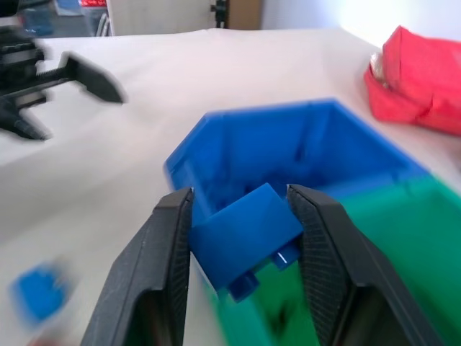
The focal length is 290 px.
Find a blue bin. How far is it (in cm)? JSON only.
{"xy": [311, 144], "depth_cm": 29.2}
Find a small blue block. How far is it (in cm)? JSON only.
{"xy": [39, 290], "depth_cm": 18.6}
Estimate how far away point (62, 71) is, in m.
0.255
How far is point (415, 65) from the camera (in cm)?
41.9
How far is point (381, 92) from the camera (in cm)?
43.8
